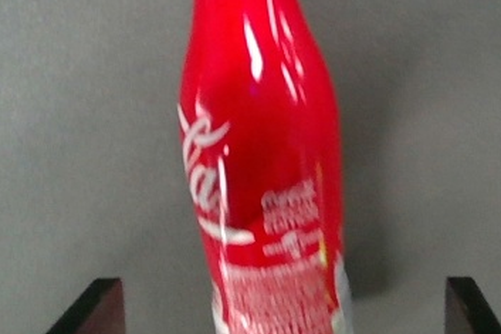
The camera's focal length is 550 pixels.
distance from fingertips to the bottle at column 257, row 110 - 5.1 centimetres
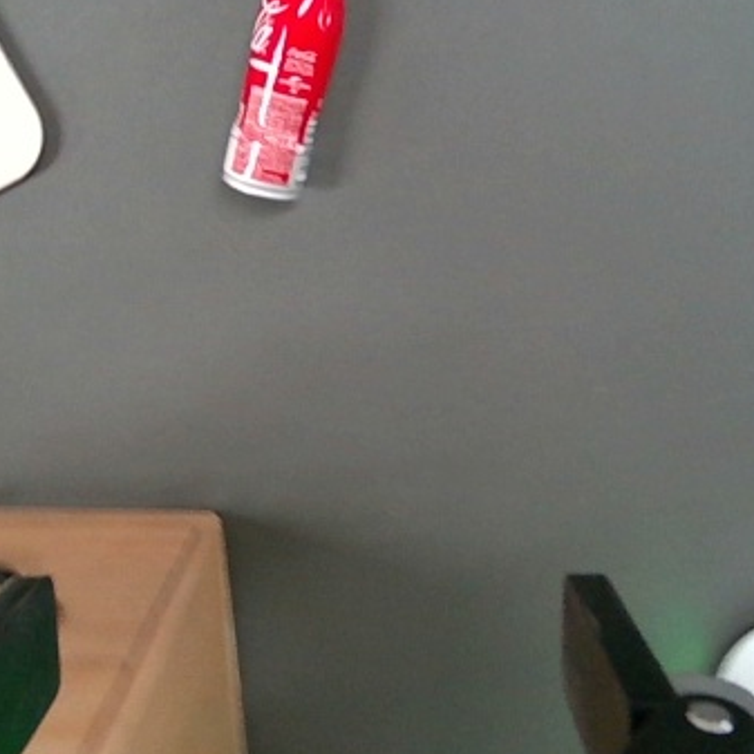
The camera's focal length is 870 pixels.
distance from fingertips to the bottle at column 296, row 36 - 40.4 centimetres
